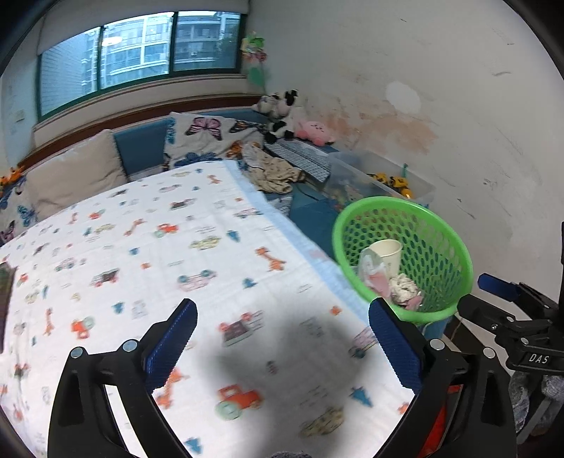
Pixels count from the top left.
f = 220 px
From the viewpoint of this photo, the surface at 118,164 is 86 cm away.
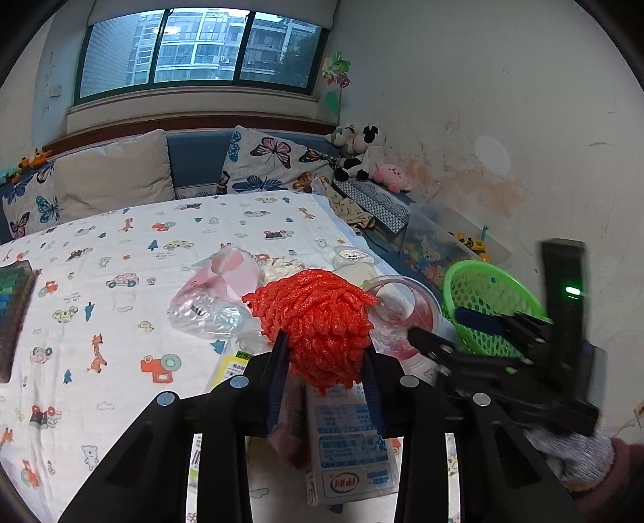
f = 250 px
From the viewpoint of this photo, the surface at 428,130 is 104 cm away.
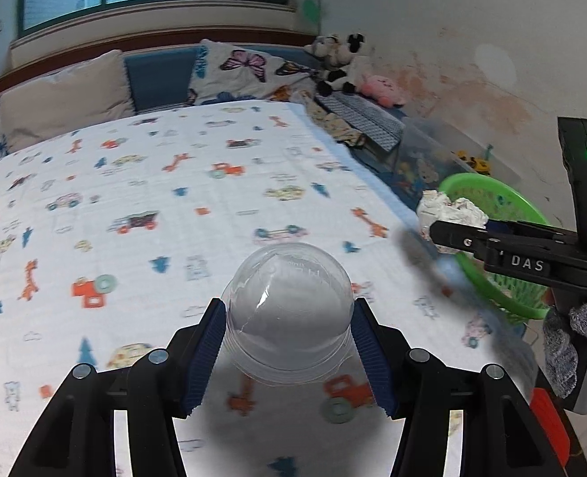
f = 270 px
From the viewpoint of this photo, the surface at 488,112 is 76 cm away.
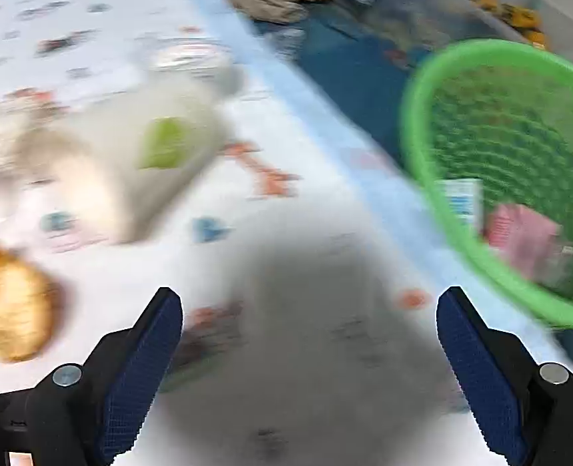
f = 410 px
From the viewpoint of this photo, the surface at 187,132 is 20 cm away.
